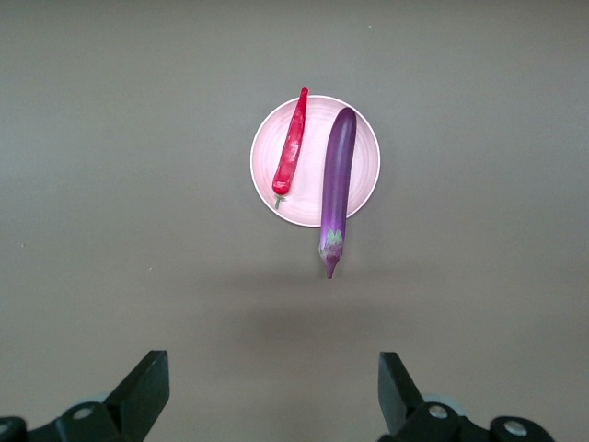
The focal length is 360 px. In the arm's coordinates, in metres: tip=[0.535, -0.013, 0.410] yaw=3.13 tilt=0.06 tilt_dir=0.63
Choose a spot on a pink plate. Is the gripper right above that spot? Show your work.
Pink plate: at (299, 207)
Spot straight below the gripper: (304, 230)
Gap right in the picture ≈ -0.007 m
Gap up in the picture ≈ 0.038 m
Picture right, in the arm's axes = (cos(yaw), sin(yaw)) = (cos(3.13), sin(3.13)) = (-1.000, 0.012)
Picture up, in the arm's axes = (-sin(yaw), cos(yaw)) = (-0.012, -1.000)
Move = gap right · picture right + gap up · picture up = -0.007 · (-1.000, 0.012) + 0.038 · (-0.012, -1.000) = (0.007, -0.038) m
New position = tip + move = (0.535, -0.013) + (0.007, -0.038) = (0.542, -0.051) m
Length of the move = √(0.007² + (-0.038)²) = 0.039 m
Lined up (within 0.02 m)? 0.039 ≥ 0.02, so no
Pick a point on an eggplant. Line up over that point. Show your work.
Eggplant: at (342, 135)
Spot straight below the gripper: (304, 230)
Gap right in the picture ≈ 0.058 m
Gap up in the picture ≈ 0.142 m
Picture right, in the arm's axes = (cos(yaw), sin(yaw)) = (cos(3.13), sin(3.13)) = (-1.000, 0.012)
Picture up, in the arm's axes = (-sin(yaw), cos(yaw)) = (-0.012, -1.000)
Move = gap right · picture right + gap up · picture up = 0.058 · (-1.000, 0.012) + 0.142 · (-0.012, -1.000) = (-0.060, -0.141) m
New position = tip + move = (0.535, -0.013) + (-0.060, -0.141) = (0.475, -0.154) m
Length of the move = √((-0.060)² + (-0.141)²) = 0.153 m
Already lined up (within 0.02 m)? 0.153 ≥ 0.02, so no
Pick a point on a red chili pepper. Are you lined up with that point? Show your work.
Red chili pepper: at (289, 158)
Spot straight below the gripper: (304, 230)
Gap right in the picture ≈ -0.020 m
Gap up in the picture ≈ 0.114 m
Picture right, in the arm's axes = (cos(yaw), sin(yaw)) = (cos(3.13), sin(3.13)) = (-1.000, 0.012)
Picture up, in the arm's axes = (-sin(yaw), cos(yaw)) = (-0.012, -1.000)
Move = gap right · picture right + gap up · picture up = -0.020 · (-1.000, 0.012) + 0.114 · (-0.012, -1.000) = (0.019, -0.114) m
New position = tip + move = (0.535, -0.013) + (0.019, -0.114) = (0.554, -0.127) m
Length of the move = √(0.019² + (-0.114)²) = 0.116 m
Lined up (within 0.02 m)? 0.116 ≥ 0.02, so no
